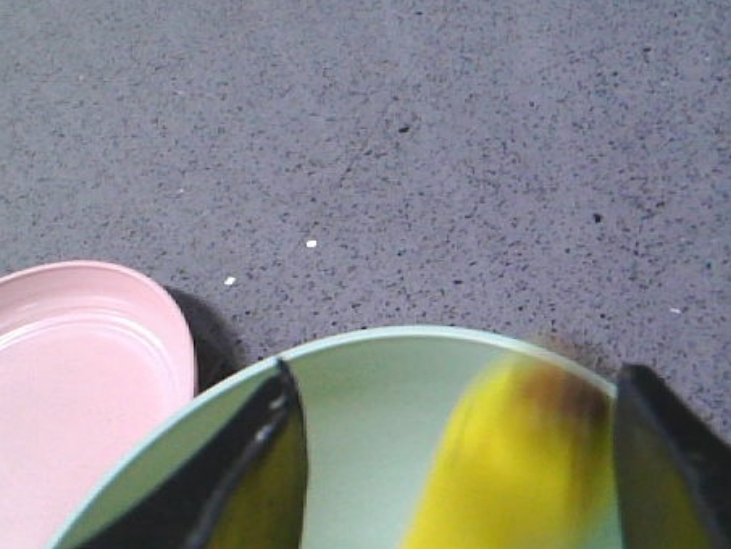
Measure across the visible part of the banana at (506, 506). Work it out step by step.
True size: about 4.3 cm
Edge pixels: (430, 476), (585, 539)
Size in the image = sqrt((585 - 430)^2 + (539 - 476)^2) = 167 px
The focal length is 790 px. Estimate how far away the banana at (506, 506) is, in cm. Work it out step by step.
Depth = focal length * true size / size in the image = 790 * 4.3 / 167 = 20.3 cm
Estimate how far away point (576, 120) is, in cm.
40.4
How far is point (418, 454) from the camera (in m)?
0.244
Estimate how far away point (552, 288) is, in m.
0.338
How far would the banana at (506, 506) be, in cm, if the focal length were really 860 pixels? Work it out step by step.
Depth = focal length * true size / size in the image = 860 * 4.3 / 167 = 22.1 cm
